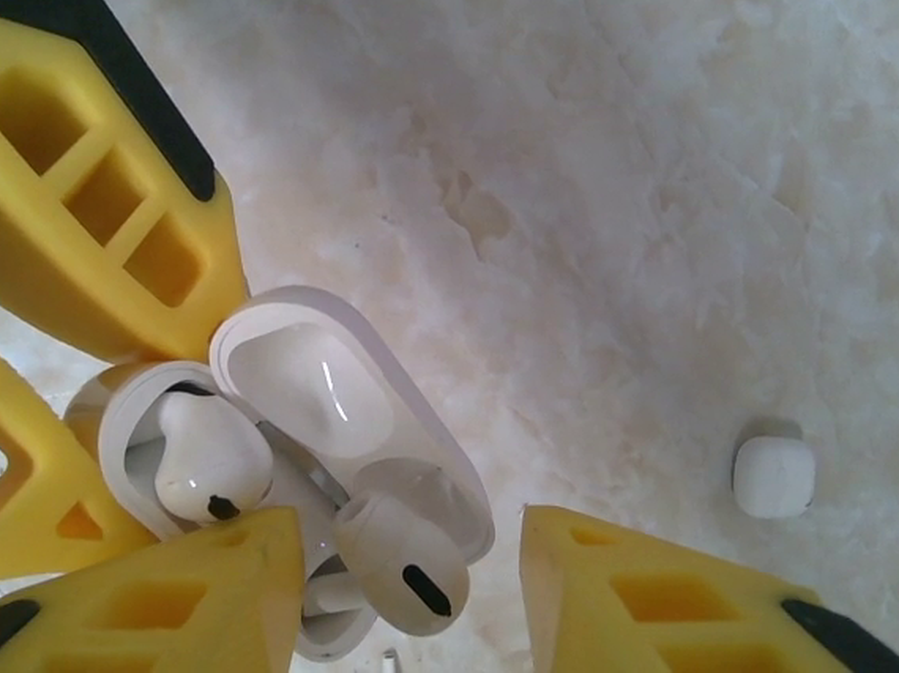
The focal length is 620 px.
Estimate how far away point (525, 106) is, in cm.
31.9
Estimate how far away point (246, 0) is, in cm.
28.5
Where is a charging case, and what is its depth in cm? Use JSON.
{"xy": [298, 361], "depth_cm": 8.6}
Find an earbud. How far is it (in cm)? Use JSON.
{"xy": [410, 569], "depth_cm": 8.8}
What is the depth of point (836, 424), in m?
0.374
